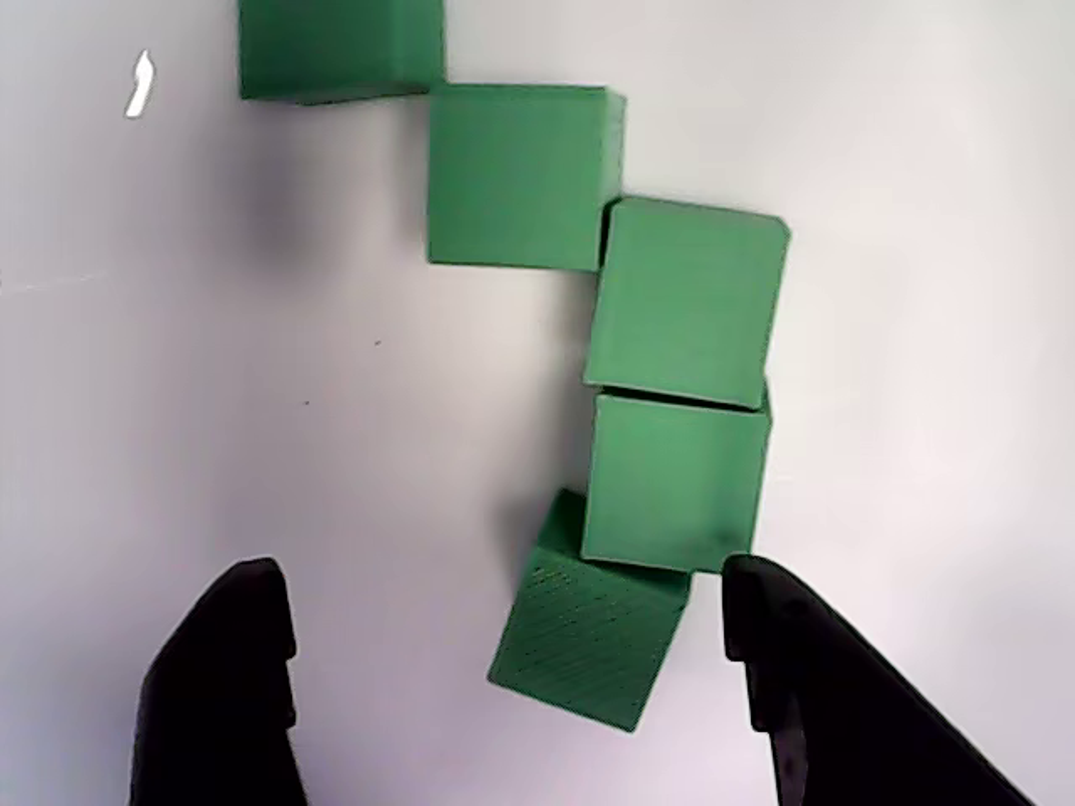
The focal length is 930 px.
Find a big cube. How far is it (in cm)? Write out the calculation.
Location: (692, 272)
Edges: (672, 394), (703, 206)
Size in pixels = sqrt((703 - 672)^2 + (394 - 206)^2) = 191 px
Actual size: about 2.2 cm
Distance from the camera = focal length * actual size / size in pixels = 930 * 2.2 / 191 = 10.7 cm
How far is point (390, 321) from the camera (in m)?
0.125
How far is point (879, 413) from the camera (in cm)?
12.3
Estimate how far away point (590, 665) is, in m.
0.114
